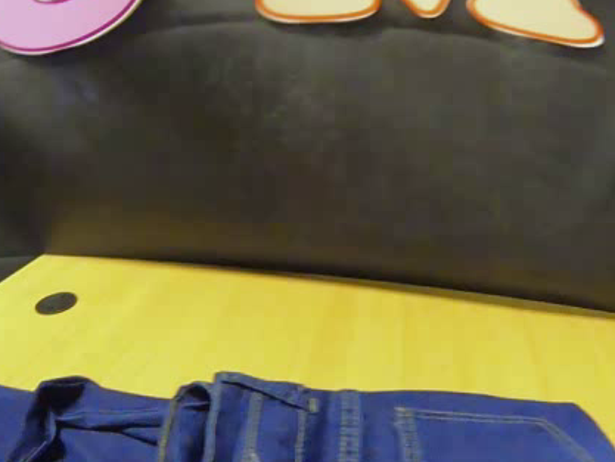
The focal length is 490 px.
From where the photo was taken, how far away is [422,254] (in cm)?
55.8

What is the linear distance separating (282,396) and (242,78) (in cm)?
38.3

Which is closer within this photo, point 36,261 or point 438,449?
point 438,449

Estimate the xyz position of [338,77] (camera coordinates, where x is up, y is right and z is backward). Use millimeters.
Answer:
(188, 40, -494)

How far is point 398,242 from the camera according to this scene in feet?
1.825

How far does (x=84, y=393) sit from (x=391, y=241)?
1.252ft

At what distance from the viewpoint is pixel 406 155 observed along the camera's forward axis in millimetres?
516

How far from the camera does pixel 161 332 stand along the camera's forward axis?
486 mm

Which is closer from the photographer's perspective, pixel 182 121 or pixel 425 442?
pixel 425 442

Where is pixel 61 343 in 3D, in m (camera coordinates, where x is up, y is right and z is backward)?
(-0.133, -0.269, -0.460)

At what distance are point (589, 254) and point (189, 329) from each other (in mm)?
486

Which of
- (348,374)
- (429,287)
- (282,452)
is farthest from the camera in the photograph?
(429,287)

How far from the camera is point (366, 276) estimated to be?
598 mm

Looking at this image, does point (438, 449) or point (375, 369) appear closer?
point (438, 449)

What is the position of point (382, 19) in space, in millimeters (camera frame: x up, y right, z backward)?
(257, 91, -464)

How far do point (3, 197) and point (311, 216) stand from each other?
43.6 cm

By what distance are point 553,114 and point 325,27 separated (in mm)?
260

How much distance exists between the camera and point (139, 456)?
0.270m

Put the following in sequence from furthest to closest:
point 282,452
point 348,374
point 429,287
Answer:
point 429,287 → point 348,374 → point 282,452

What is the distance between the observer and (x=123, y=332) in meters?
0.484

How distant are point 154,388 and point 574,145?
530 millimetres

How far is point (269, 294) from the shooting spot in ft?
1.869

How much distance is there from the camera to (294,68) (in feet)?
1.627
